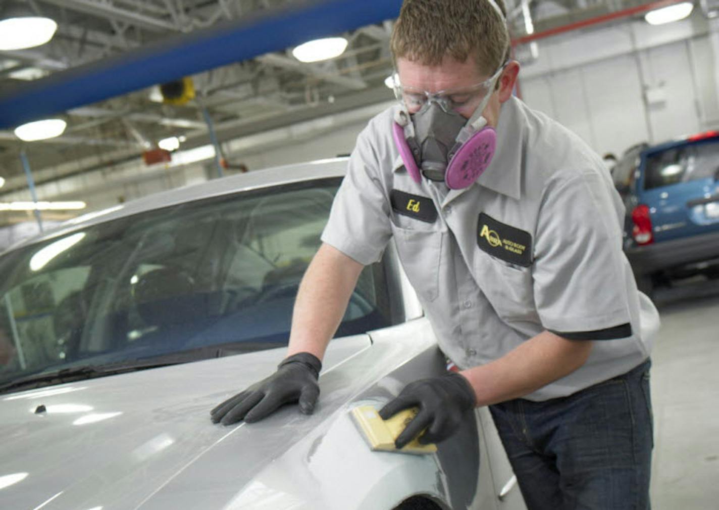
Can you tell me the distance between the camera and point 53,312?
2.23 m

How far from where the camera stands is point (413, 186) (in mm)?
1667

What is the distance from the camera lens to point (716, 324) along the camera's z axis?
5.80 m

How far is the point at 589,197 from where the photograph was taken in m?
1.46

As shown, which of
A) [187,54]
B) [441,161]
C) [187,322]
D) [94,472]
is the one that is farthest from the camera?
[187,54]

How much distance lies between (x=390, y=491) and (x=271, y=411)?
0.26 metres

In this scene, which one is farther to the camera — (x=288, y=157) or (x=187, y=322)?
(x=288, y=157)

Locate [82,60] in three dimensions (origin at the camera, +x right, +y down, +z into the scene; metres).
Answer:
(-3.52, -2.47, 10.21)

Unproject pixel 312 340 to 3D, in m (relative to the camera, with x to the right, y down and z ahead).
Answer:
(-0.09, 0.17, 1.61)

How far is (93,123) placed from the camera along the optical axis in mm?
14664

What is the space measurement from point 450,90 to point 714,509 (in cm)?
217

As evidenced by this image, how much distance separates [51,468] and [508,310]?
2.91 feet

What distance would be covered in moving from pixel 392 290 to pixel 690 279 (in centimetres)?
710

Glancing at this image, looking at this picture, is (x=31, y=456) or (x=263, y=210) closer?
(x=31, y=456)

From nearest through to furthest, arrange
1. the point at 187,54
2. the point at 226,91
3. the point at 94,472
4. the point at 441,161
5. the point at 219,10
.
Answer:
the point at 94,472 < the point at 441,161 < the point at 187,54 < the point at 219,10 < the point at 226,91

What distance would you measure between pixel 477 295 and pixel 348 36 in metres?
11.3

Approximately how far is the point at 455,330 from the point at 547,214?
1.10ft

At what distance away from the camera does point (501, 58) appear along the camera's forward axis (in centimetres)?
148

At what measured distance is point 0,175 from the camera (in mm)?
16984

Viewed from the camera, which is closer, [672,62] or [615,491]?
[615,491]

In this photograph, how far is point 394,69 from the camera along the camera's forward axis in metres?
1.60

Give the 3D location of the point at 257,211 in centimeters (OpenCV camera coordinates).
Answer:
(-29, -12, 227)

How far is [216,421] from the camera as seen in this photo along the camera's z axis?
1402mm
